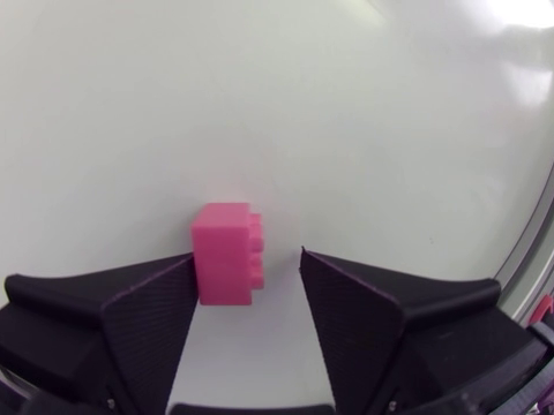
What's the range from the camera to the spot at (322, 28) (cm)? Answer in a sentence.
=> The depth is 9.7 cm.
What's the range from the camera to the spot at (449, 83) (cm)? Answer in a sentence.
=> The depth is 10.9 cm.
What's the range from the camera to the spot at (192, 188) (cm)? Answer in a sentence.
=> The depth is 11.0 cm.
